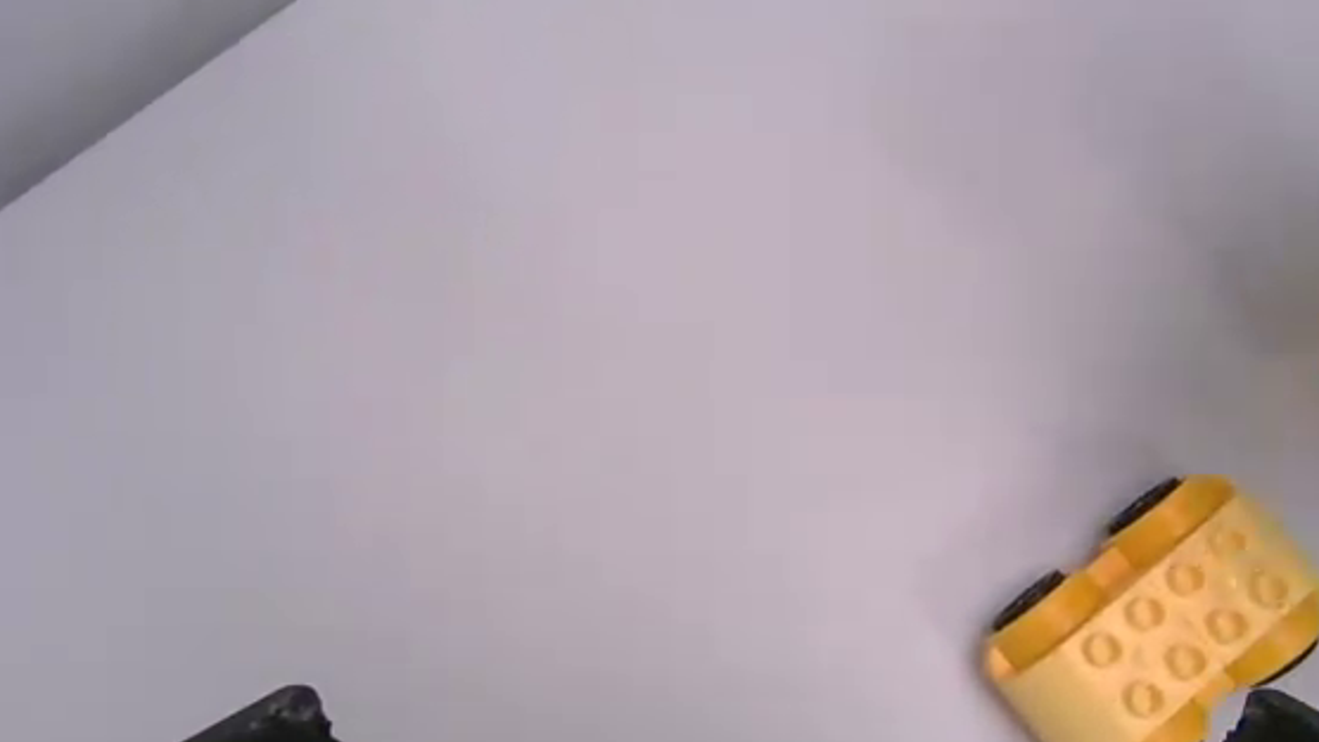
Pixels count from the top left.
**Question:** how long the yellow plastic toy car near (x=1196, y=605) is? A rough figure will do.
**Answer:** 91 mm

